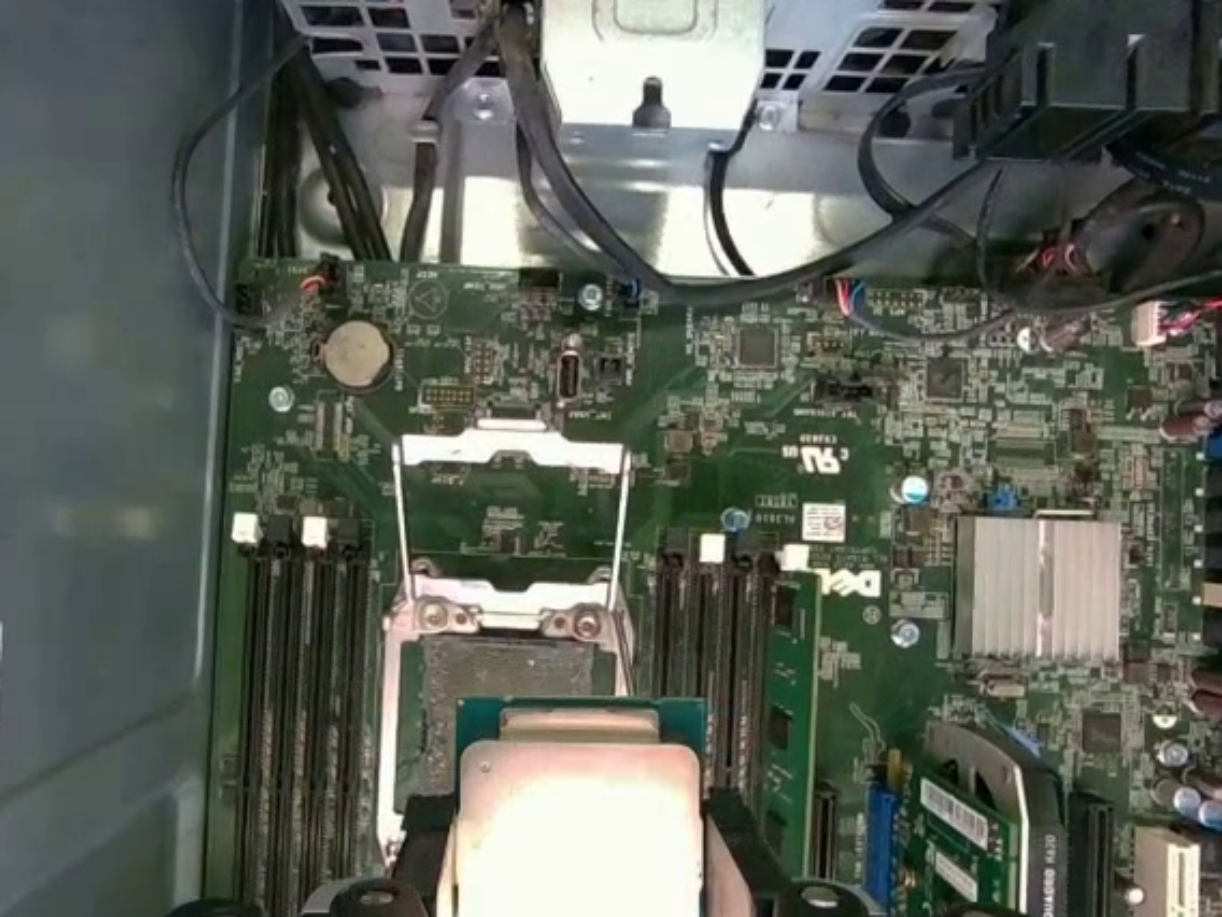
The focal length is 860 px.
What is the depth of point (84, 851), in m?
0.195
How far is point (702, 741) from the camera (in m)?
0.157
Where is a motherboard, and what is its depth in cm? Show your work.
Position in the image: (917, 558)
Endpoints: (219, 579), (1208, 656)
Size in the image = sqrt((1208 - 219)**2 + (656 - 579)**2) = 992 px
True size ~ 30.3 cm
Depth = focal length * true size / size in the image = 860 * 30.3 / 992 = 26.3 cm
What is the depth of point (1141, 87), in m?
0.188
